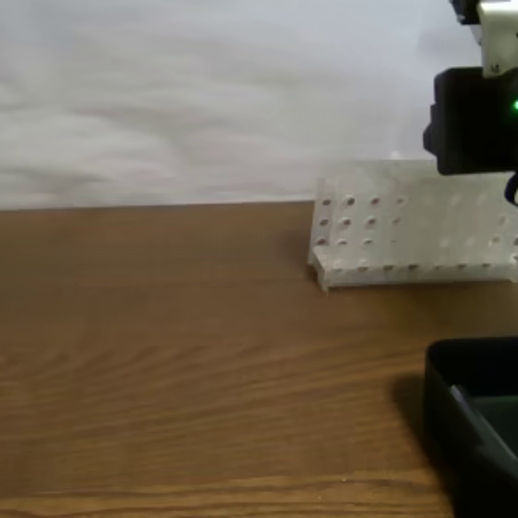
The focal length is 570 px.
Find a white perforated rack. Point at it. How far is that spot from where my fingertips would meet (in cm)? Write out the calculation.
Where the fingertips would meet: at (175, 480), depth ≈ 9.7 cm
White perforated rack: at (410, 225), depth ≈ 46.4 cm
Ahead = object depth - fingertip depth = 46.4 - 9.7 = 36.7 cm
Right of the fingertips ≈ 19.2 cm
Down from the fingertips ≈ -7.3 cm
Straight-line distance = √(ahead² + right² + down²) = √(36.7² + 19.2² + (-7.3)²) = 42.1 cm
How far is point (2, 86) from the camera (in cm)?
56.8
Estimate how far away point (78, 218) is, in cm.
60.9
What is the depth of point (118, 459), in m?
0.32
